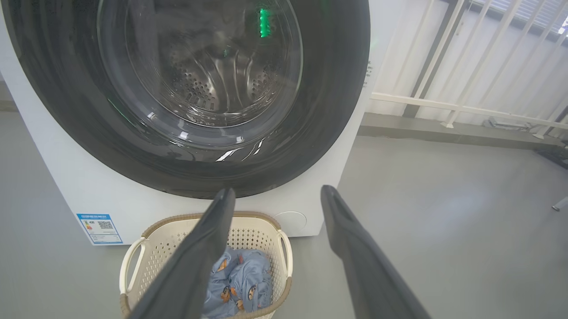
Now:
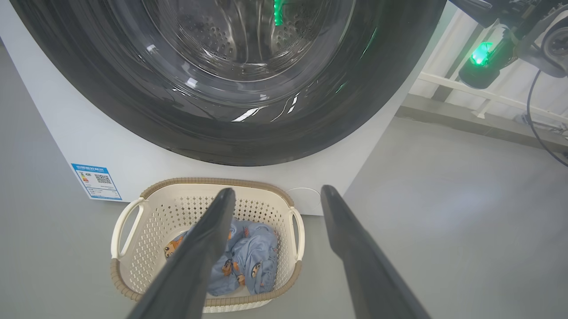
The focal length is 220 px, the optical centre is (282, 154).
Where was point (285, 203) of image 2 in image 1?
[273, 227]
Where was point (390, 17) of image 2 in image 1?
[328, 72]
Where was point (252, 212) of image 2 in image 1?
[245, 240]
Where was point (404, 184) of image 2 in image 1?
[386, 198]
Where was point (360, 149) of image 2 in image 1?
[332, 172]
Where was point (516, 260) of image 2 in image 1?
[498, 255]
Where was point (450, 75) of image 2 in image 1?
[414, 94]
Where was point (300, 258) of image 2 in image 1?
[290, 274]
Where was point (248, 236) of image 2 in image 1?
[242, 262]
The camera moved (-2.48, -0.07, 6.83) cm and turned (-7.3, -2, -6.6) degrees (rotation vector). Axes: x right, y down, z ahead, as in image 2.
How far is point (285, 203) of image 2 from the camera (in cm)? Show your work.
Same point in image 1: (273, 227)
Lens distortion: small
With the camera's turn undone = (273, 227) rotated by (7.3, 2, 6.6) degrees = (274, 196)
Shift in x = 274 - 285 = -11 px
Pixels from centre = 274 - 282 = -8 px
Depth = (focal length * move right - pixels from centre * move ahead) / shift = (220 * (-2.48) - (-8) * 6.83) / (-11) = (-545.6 - (-54.64)) / (-11) = -490.96 / (-11) = 44.6 cm
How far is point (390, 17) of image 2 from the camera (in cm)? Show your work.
Same point in image 1: (328, 72)
Lens distortion: small
With the camera's turn undone = (328, 72) rotated by (7.3, 2, 6.6) degrees = (350, 44)
Shift in x = 350 - 390 = -40 px
Pixels from centre = 350 - 282 = 68 px
Depth = (focal length * move right - pixels from centre * move ahead) / shift = (220 * (-2.48) - 68 * 6.83) / (-40) = (-545.6 - 464.44) / (-40) = -1010.04 / (-40) = 25.3 cm
